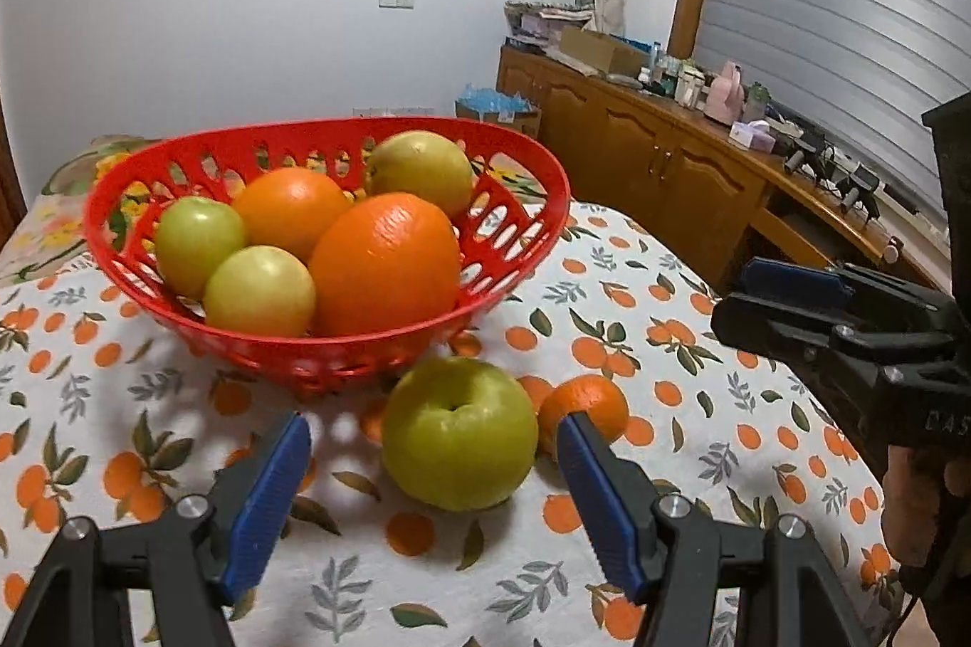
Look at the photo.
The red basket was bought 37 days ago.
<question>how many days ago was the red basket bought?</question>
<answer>The red basket was bought 37 days ago.</answer>
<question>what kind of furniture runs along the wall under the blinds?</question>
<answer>a wooden cabinet</answer>
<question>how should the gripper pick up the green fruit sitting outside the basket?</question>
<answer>gently, from both sides</answer>
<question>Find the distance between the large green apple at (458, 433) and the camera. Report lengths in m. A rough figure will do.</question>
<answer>Somewhere near 0.14 metres.</answer>
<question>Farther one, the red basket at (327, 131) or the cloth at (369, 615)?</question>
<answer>My answer is the red basket.</answer>
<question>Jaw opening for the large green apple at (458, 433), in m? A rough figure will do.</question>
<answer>roughly 0.06 metres</answer>
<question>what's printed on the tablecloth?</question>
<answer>orange fruits and leaves</answer>
